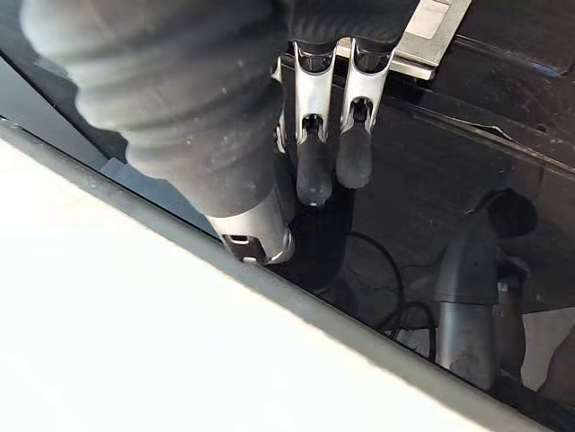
Depth comparison of pixel (151,371) and pixel (518,46): the farther is pixel (518,46).
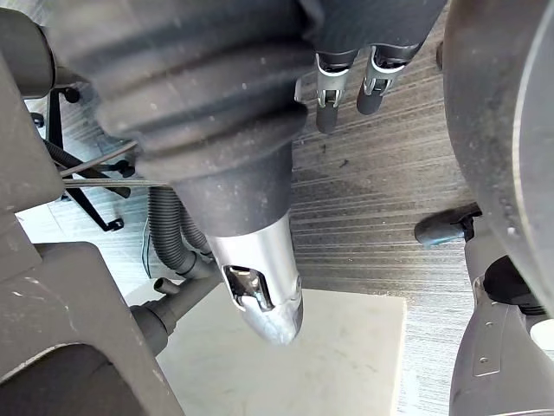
Depth comparison of pixel (451,124) and pixel (450,242): the farther is pixel (450,242).
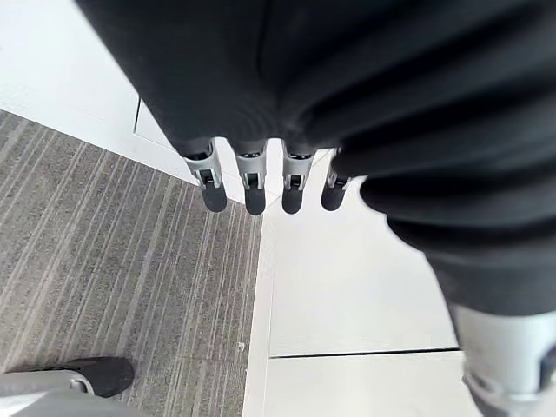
Depth comparison of pixel (13,87) and pixel (443,405): the farther is pixel (13,87).
